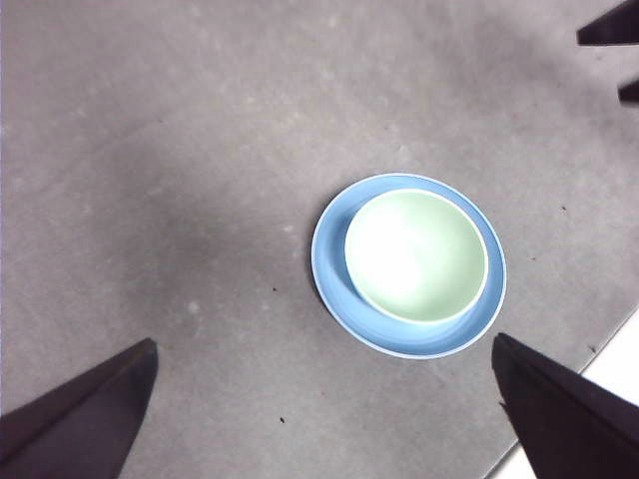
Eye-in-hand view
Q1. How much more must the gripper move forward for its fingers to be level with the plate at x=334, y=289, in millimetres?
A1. 305mm

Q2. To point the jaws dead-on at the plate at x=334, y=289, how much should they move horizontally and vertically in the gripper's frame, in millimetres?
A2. 7mm right, then 136mm down

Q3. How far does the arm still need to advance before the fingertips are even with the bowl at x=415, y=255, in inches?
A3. 13.6in

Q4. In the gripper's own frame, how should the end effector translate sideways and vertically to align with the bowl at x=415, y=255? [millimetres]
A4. 94mm right, then 115mm down

